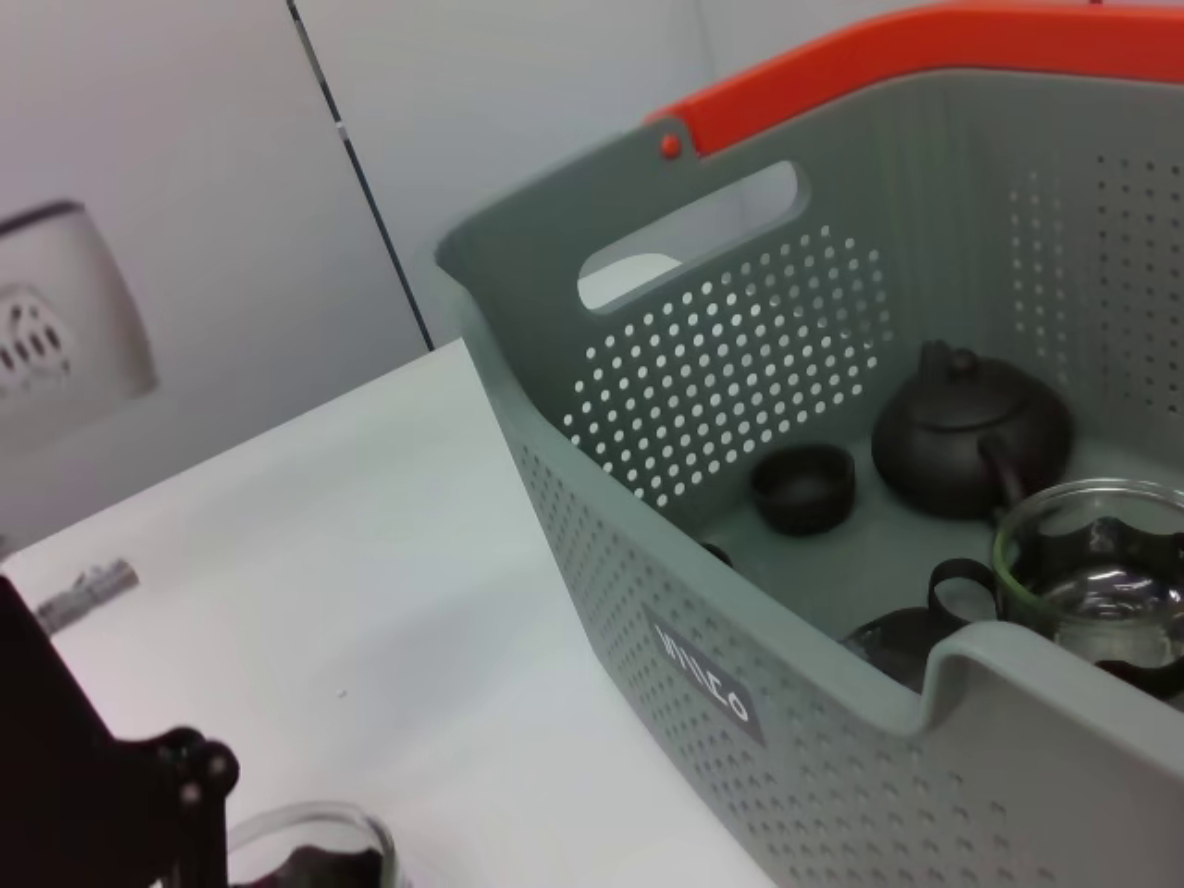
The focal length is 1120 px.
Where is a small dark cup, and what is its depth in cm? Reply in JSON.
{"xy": [800, 485], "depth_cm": 50.9}
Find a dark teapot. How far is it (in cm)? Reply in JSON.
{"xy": [972, 435], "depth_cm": 46.6}
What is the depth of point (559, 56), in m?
0.809
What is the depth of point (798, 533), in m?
0.498
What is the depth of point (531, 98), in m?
0.815
